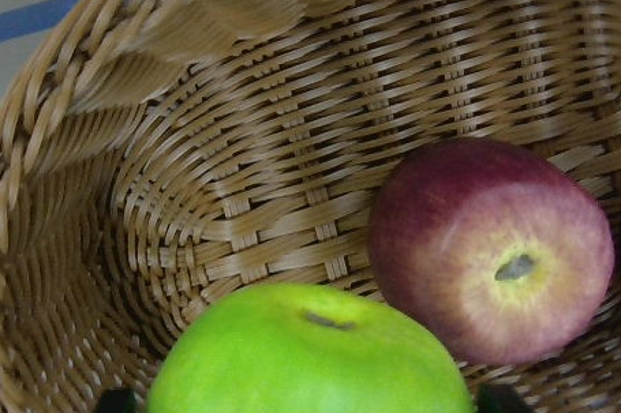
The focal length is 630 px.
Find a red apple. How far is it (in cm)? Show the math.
Location: (493, 247)
Edge pixels: (390, 175), (589, 324)
Span in the image = √((589 − 390)² + (324 − 175)²) = 249 px
True span ≈ 7.9 cm
Distance from the camera = focal length × true span / span in the image = 630 × 7.9 / 249 = 20.0 cm
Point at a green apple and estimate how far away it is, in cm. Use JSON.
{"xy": [309, 410], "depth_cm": 13.3}
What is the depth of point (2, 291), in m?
0.19
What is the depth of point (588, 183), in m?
0.26
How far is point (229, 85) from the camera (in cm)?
23.6
